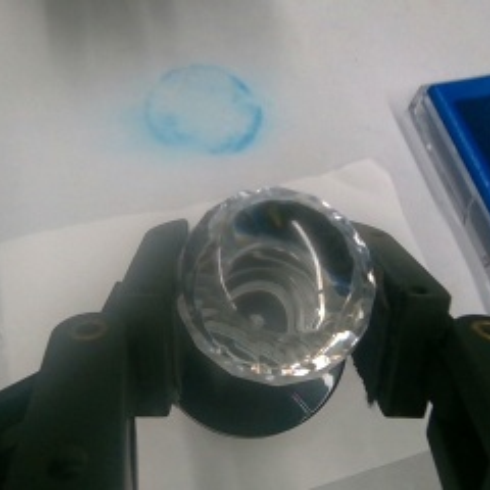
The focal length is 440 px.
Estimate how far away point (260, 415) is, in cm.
10.0
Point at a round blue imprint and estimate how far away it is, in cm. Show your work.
Pixel: (203, 111)
Edge pixels: (150, 98), (260, 119)
Size in pixels = √((260 - 150)² + (119 - 98)²) = 112 px
Physical size ≈ 4.7 cm
Depth = focal length · physical size / size in pixels = 440 · 4.7 / 112 = 18.5 cm
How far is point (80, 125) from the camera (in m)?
0.18
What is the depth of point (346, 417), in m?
0.14
